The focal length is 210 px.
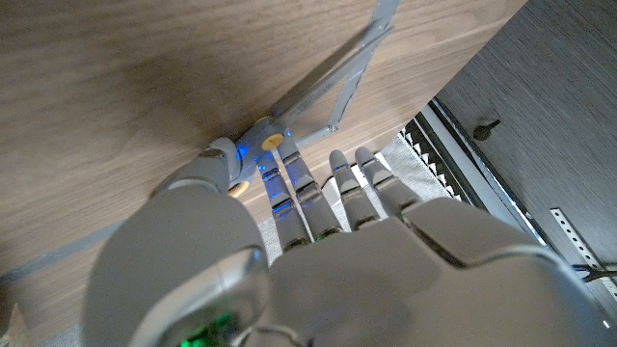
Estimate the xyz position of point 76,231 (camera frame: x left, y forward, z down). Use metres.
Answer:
(0.116, 0.110, 0.025)

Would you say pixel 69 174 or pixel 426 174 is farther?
pixel 426 174

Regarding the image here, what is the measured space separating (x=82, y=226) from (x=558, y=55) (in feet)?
4.988

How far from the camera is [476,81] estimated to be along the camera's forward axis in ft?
3.945

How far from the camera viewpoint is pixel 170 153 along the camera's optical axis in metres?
0.100

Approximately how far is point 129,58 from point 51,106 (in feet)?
0.085

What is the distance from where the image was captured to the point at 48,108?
0.204 feet

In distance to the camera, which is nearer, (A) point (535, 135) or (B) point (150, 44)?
(B) point (150, 44)

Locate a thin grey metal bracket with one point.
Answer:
[321, 86]

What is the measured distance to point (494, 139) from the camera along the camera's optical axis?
1214mm

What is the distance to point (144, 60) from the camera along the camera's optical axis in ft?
0.213

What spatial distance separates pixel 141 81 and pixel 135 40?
0.040ft

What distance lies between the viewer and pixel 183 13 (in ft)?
0.201

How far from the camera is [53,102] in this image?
0.062 metres

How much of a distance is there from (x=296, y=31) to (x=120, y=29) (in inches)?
2.20

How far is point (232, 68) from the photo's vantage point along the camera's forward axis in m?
0.083

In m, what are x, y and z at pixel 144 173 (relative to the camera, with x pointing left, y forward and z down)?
(0.076, 0.102, -0.002)

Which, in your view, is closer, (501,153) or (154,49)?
(154,49)
